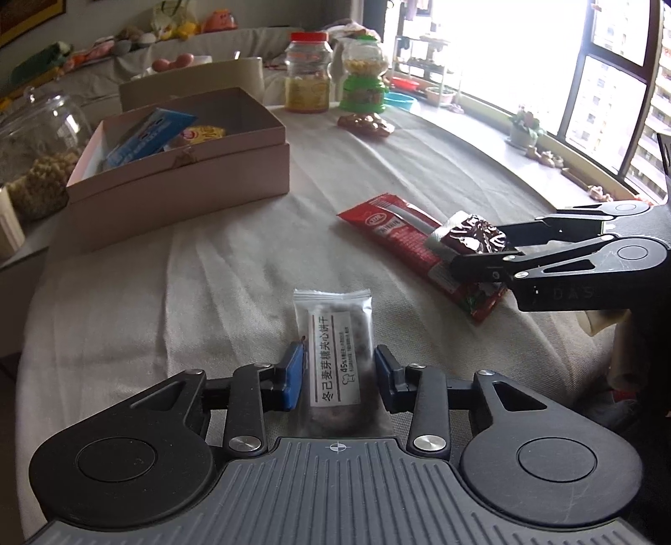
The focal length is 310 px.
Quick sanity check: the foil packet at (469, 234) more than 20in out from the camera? no
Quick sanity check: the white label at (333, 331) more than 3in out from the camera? yes
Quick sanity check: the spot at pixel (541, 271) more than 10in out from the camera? no
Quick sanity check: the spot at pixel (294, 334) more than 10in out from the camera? no
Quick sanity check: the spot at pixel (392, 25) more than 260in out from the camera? no
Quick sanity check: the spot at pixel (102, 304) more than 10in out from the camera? no
